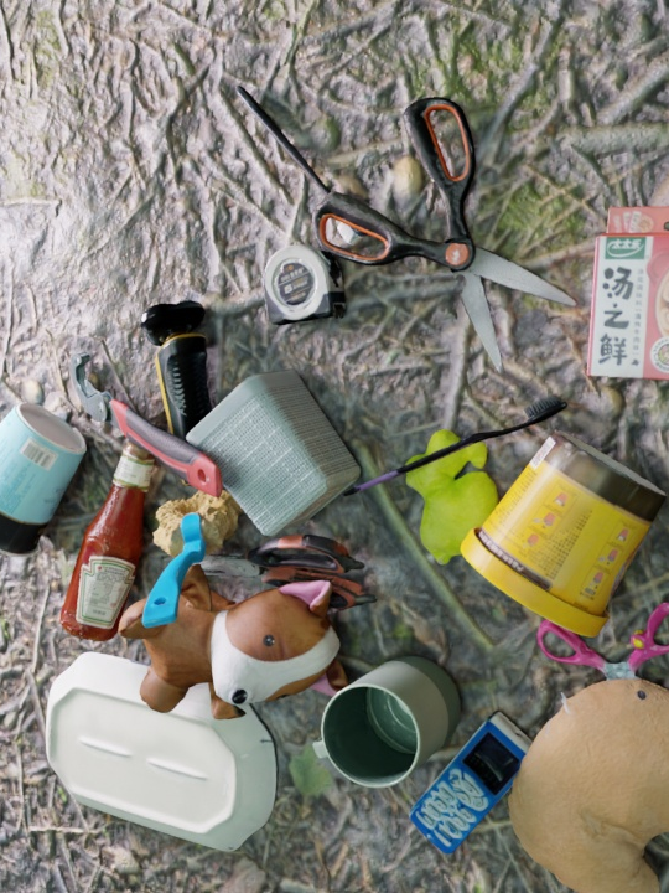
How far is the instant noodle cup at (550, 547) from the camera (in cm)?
83.5
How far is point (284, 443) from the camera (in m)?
0.914
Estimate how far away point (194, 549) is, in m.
0.906
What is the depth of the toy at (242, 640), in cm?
97.9
